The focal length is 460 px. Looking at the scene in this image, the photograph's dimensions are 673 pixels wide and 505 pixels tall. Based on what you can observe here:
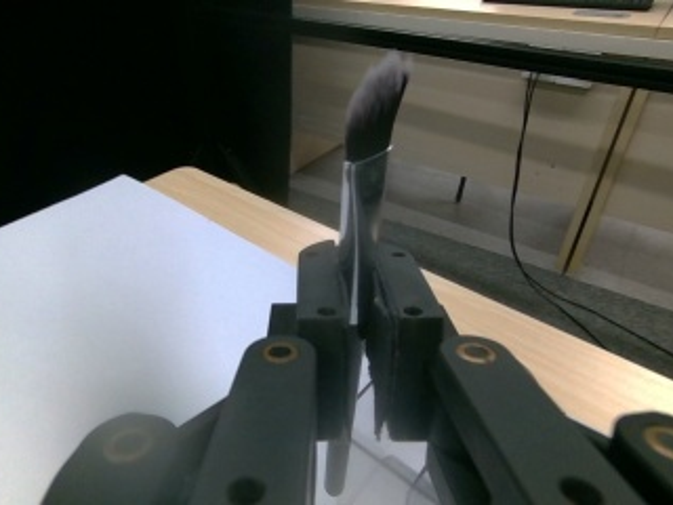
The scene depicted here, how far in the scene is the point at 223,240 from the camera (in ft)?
1.644

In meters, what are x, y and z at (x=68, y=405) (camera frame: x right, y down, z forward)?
(-0.202, 0.115, 0.332)

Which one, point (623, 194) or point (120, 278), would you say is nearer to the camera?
point (120, 278)

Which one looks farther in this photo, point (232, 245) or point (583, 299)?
point (583, 299)

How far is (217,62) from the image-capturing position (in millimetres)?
1200

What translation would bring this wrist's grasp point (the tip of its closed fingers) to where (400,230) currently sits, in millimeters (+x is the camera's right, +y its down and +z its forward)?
(239, -91, 1646)

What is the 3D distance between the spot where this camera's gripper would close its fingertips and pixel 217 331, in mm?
306

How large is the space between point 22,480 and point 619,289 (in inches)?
63.94

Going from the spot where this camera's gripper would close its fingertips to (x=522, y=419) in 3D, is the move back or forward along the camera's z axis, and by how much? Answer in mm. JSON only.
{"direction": "back", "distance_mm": 60}

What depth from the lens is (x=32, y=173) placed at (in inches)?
36.04

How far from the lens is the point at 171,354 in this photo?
372mm

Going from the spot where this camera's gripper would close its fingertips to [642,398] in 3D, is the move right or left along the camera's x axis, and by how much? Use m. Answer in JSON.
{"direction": "right", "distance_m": 0.238}

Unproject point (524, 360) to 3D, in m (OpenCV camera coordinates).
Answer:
(0.161, 0.093, 0.401)

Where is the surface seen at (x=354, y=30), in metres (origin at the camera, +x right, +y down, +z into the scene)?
(0.041, -0.522, 1.073)

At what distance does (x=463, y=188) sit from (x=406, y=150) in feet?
1.590

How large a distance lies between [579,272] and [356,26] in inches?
42.50

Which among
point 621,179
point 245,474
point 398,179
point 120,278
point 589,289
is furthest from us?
point 398,179

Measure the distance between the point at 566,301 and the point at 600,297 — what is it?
110mm

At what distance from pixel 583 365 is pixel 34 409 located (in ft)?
1.448

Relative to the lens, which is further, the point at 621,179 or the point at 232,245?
the point at 621,179

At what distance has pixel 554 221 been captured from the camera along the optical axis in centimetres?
176.0

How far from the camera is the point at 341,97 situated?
1.651 metres

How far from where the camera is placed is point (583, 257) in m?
1.606

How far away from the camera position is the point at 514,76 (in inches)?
50.20

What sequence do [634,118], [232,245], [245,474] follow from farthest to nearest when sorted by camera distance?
[634,118], [232,245], [245,474]

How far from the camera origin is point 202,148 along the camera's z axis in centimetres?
130.0

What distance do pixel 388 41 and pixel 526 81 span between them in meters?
0.457
